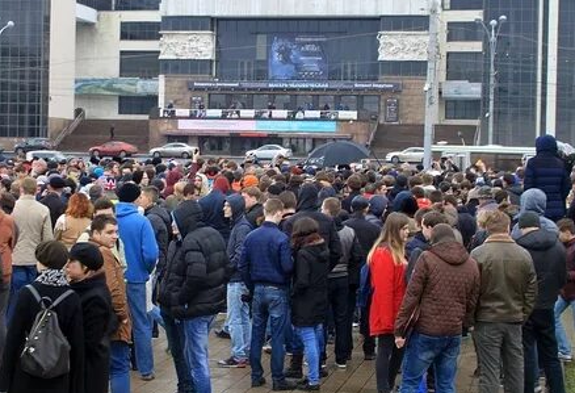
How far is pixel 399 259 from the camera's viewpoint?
10035mm

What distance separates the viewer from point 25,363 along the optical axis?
21.9 ft

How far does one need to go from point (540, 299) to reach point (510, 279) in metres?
0.94

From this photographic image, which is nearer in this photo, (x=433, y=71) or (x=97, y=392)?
(x=97, y=392)

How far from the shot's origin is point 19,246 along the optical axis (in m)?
11.1

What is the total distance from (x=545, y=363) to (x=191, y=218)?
373 centimetres

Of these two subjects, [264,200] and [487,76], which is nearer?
[264,200]

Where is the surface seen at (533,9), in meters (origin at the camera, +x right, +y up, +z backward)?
(17.88, 13.55, -76.60)

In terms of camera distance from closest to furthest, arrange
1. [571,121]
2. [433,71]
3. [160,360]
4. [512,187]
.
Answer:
1. [160,360]
2. [512,187]
3. [433,71]
4. [571,121]

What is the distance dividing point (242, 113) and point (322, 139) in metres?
6.61

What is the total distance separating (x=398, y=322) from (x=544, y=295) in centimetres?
192

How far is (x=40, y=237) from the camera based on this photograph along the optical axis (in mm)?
11164

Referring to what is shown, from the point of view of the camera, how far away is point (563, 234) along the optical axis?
11.2 m

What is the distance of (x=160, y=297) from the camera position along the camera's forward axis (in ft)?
30.4

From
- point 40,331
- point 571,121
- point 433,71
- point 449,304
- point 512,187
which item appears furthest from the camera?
point 571,121

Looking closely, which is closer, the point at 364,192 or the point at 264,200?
the point at 264,200

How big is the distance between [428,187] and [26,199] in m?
6.17

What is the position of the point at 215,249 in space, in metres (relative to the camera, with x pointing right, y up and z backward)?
(-0.63, -0.46, -9.24)

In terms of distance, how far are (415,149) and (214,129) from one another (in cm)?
2307

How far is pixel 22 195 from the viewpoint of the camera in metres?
11.5

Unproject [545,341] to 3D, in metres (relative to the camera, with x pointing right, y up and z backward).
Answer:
(2.43, -1.36, -10.03)

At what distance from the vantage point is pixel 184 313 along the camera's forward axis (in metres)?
9.13

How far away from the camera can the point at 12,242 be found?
10768 mm
